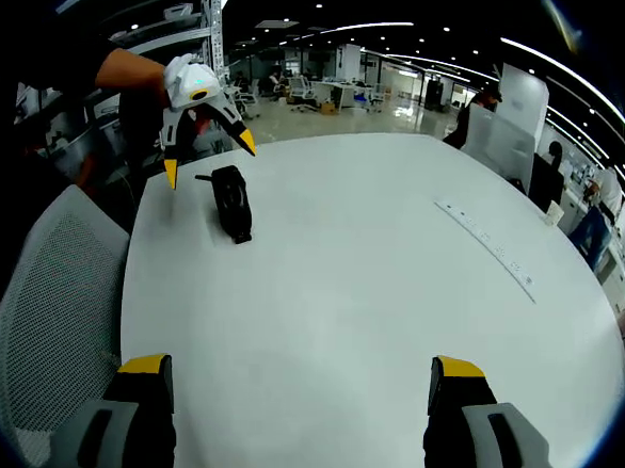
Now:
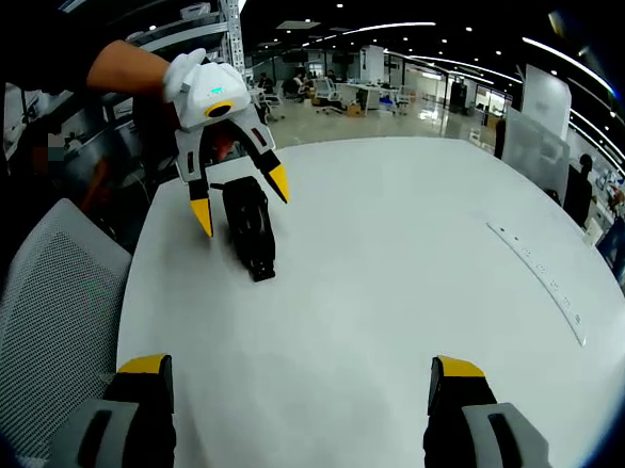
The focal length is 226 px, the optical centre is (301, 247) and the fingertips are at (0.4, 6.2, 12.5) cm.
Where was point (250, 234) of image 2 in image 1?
[232, 206]
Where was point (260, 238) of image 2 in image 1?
[240, 210]
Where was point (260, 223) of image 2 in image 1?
[240, 198]
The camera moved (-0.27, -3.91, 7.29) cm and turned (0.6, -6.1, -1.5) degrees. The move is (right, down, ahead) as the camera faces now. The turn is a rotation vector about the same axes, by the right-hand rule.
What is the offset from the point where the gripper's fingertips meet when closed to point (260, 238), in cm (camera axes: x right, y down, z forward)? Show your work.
Match in image 1: (240, 210)
Lens distortion: small
Corrected for the turn = (240, 210) rotated by (-0.6, 6.1, 1.5) degrees = (266, 212)
Disparity in y = 212 - 238 = -26 px
Pixels from centre = 212 - 247 = -35 px
Depth = (focal length · move down - pixels from centre · move ahead) / disparity = (226 · (-3.91) - (-35) · 7.29) / (-26) = (-883.66 - (-255.15)) / (-26) = -628.51 / (-26) = 24.2 cm
Right of the camera = (x - centre x) · depth / focal length = (260 - 301) · 24.2 / 226 = -4.4 cm
Down from the camera = (y - centre y) · depth / focal length = (238 - 247) · 24.2 / 226 = -1.0 cm
From the fingertips = (right, down, depth) - fingertips = (-4.4, -1.0, 24.2) - (0.4, 6.2, 12.5) = (-4.8, -7.2, 11.7) cm
Would closing now pinch that exact spot? no
